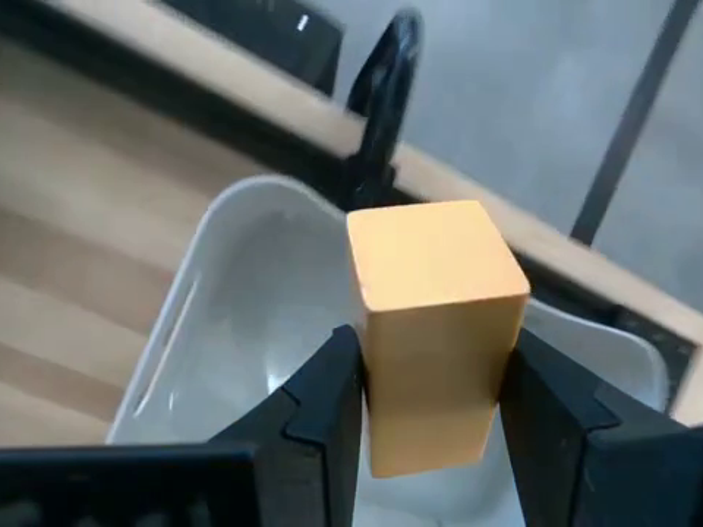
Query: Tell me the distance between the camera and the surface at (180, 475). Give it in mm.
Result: 37 mm
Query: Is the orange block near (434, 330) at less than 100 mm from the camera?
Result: yes
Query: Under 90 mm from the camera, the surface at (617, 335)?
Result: no
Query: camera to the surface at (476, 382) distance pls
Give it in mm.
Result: 92 mm
